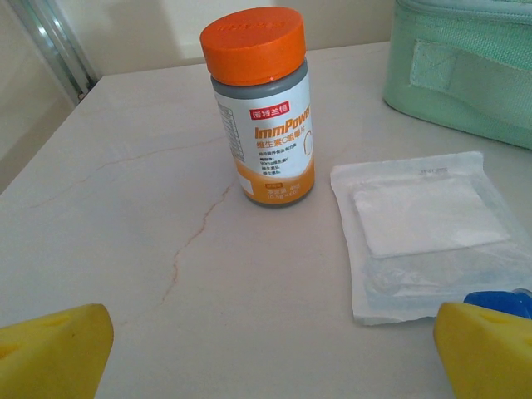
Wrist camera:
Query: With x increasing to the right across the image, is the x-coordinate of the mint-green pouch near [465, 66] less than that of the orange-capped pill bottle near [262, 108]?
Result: no
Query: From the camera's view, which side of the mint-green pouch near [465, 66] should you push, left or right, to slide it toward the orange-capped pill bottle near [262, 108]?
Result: right
